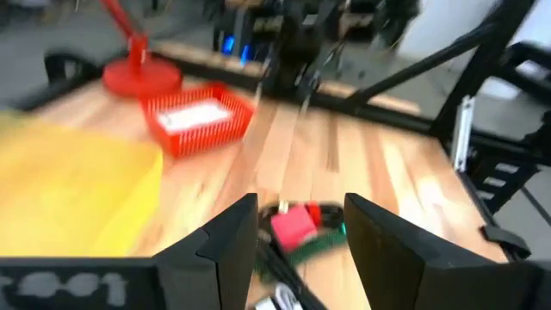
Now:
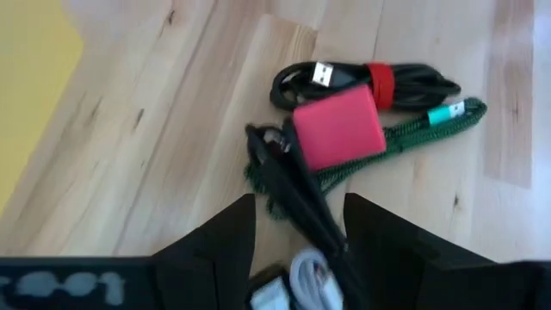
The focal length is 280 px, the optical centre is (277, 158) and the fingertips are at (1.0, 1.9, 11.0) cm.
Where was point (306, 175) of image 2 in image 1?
[281, 250]
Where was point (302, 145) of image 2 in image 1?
[276, 234]
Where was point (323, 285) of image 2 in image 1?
[294, 304]
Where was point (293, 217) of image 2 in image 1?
[275, 274]
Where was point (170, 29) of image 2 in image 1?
[202, 194]
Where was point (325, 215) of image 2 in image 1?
[292, 268]
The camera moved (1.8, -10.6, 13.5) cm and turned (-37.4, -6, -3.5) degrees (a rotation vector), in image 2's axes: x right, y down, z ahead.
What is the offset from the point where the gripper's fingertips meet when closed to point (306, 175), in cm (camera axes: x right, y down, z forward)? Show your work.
In image 1: (281, 250)
Lens distortion: small
With the camera's turn undone = (281, 250) rotated by (37.4, 6, 3.5) degrees = (312, 61)
Disparity in y = 61 − 175 = -114 px
Pixels from centre = 61 − 158 = -97 px
Depth = (focal length × move down − pixels from centre × move ahead) / disparity = (280 × (-10.6) − (-97) × 13.5) / (-114) = (-2968 − (-1309.5)) / (-114) = -1658.5 / (-114) = 14.5 cm
Right of the camera = (x − centre x) × depth / focal length = (306 − 277) × 14.5 / 280 = 1.5 cm
Down from the camera = (y − centre y) × depth / focal length = (175 − 158) × 14.5 / 280 = 0.9 cm
From the fingertips = (right, down, depth) − fingertips = (1.5, 0.9, 14.5) − (1.0, 1.9, 11.0) = (0.5, -1.0, 3.5) cm
Between the fingers? no
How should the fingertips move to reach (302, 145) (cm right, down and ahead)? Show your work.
In image 1: (276, 234)
Lens distortion: small
With the camera's turn undone = (276, 234) rotated by (37.4, 6, 3.5) degrees = (308, 44)
Disparity in y = 44 − 145 = -101 px
Pixels from centre = 44 − 158 = -114 px
Depth = (focal length × move down − pixels from centre × move ahead) / disparity = (280 × (-10.6) − (-114) × 13.5) / (-101) = (-2968 − (-1539)) / (-101) = -1429 / (-101) = 14.1 cm
Right of the camera = (x − centre x) × depth / focal length = (302 − 277) × 14.1 / 280 = 1.3 cm
Down from the camera = (y − centre y) × depth / focal length = (145 − 158) × 14.1 / 280 = -0.7 cm
From the fingertips = (right, down, depth) − fingertips = (1.3, -0.7, 14.1) − (1.0, 1.9, 11.0) = (0.3, -2.6, 3.1) cm
Between the fingers? no
